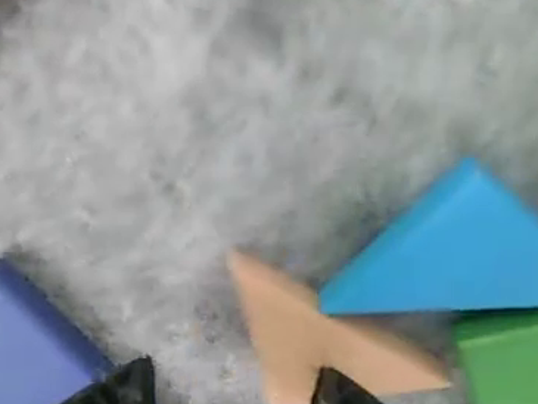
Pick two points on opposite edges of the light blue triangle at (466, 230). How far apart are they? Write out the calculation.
True size ≈ 2.5 cm
Endpoints: (464, 160), (469, 310)
Apparent size = sqrt((469 - 464)^2 + (310 - 160)^2) = 150 px
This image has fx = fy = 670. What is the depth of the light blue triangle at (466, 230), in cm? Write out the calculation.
Depth = focal length * true size / apparent size = 670 * 2.5 / 150 = 11.2 cm
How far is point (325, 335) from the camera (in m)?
0.12
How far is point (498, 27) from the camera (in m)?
0.09
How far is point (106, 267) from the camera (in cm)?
12.2
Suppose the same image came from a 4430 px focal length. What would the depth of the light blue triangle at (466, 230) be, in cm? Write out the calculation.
Depth = focal length * true size / apparent size = 4430 * 2.5 / 150 = 73.8 cm
